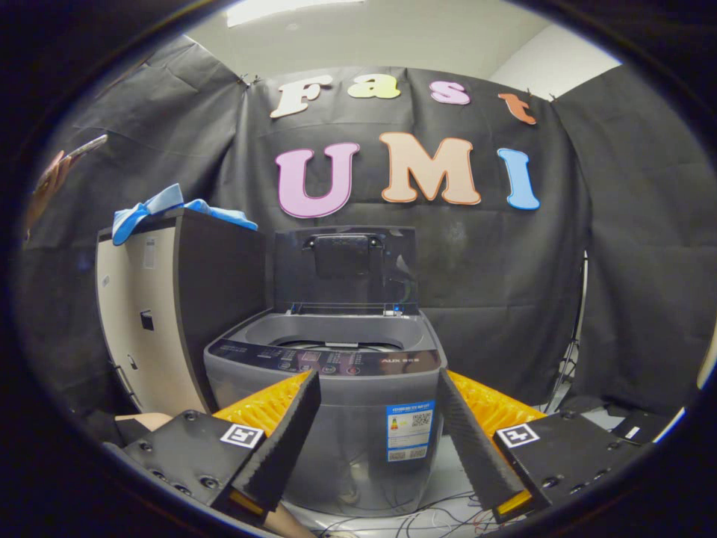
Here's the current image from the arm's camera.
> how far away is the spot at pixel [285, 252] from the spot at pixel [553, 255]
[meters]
0.926 m
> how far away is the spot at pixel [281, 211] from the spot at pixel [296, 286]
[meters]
0.359 m
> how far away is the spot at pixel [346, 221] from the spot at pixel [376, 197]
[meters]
0.131 m
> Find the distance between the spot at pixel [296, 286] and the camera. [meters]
0.596 m
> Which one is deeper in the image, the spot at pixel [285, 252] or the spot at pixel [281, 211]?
the spot at pixel [281, 211]
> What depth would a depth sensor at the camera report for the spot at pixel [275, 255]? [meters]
0.603 m
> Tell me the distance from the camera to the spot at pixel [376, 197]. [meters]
0.763 m
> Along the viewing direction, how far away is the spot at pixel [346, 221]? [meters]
0.774 m
